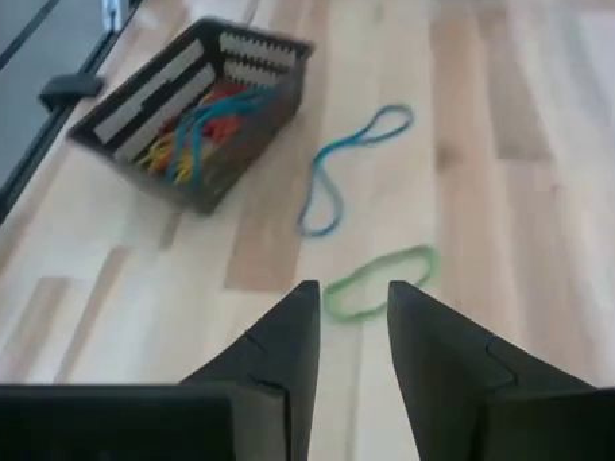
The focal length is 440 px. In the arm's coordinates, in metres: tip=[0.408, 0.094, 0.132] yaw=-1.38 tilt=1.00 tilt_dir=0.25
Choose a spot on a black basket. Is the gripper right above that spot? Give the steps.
Black basket: at (220, 50)
Going straight down, the gripper lands at: (360, 423)
Error right in the image ≈ -0.100 m
Error up in the image ≈ 0.284 m
Image right, in the arm's axes = (cos(yaw), sin(yaw)) = (cos(-1.38), sin(-1.38)) = (0.190, -0.982)
Image up, in the arm's axes = (-sin(yaw), cos(yaw)) = (0.982, 0.190)
Move = error right · image right + error up · image up = -0.100 · (0.190, -0.982) + 0.284 · (0.982, 0.190) = (0.260, 0.152) m
Goal = tip + move = (0.408, 0.094) + (0.260, 0.152) = (0.668, 0.246) m
Distance to move = √(0.260² + 0.152²) = 0.301 m
Lined up (within 0.02 m)? 0.301 ≥ 0.02, so no
